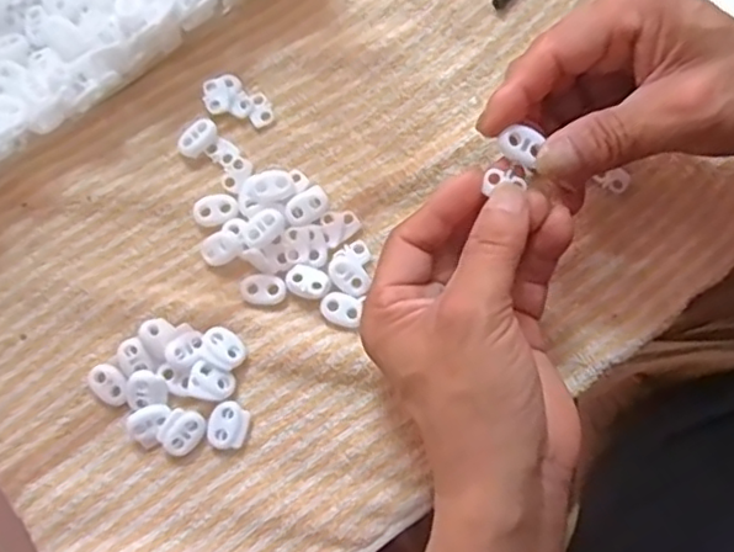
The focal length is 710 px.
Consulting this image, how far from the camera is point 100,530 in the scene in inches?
13.12

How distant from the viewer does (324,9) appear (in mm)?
387

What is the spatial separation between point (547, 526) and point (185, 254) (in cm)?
21.4

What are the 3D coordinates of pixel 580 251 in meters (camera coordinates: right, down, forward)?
(0.106, -0.012, 0.354)

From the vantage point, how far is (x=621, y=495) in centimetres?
37.0

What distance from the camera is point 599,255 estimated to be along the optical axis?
0.353m

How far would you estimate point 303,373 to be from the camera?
34.6 centimetres

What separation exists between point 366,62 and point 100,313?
0.189 m

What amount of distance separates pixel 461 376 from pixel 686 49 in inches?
6.09

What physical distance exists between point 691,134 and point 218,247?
217 mm

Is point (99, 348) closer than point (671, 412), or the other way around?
point (99, 348)

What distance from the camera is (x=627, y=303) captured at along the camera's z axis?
347mm

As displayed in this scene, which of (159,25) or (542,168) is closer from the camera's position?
(542,168)

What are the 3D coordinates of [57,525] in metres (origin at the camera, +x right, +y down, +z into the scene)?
(-0.145, 0.117, 0.333)

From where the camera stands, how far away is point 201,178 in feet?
1.201

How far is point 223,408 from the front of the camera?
1.108 feet

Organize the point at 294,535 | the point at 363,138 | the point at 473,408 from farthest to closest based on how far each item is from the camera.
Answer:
the point at 363,138 → the point at 294,535 → the point at 473,408

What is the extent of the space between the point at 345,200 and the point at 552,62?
124 millimetres

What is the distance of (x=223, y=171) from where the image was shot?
36.5cm

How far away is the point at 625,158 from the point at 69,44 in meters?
0.271

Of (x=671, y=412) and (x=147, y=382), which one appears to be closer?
(x=147, y=382)

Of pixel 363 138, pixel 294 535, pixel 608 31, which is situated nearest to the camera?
pixel 608 31

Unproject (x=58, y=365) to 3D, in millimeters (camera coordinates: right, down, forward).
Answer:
(-153, 44, 352)
